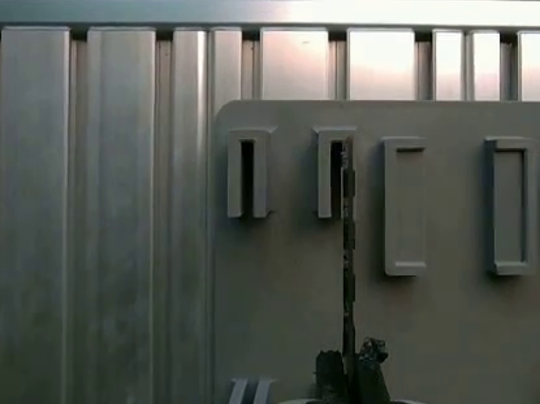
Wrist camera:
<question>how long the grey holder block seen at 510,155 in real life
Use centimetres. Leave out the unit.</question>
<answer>5.8</answer>
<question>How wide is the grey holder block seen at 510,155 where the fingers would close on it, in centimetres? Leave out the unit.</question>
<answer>2.0</answer>
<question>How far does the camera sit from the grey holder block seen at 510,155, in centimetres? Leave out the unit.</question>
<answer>22.0</answer>
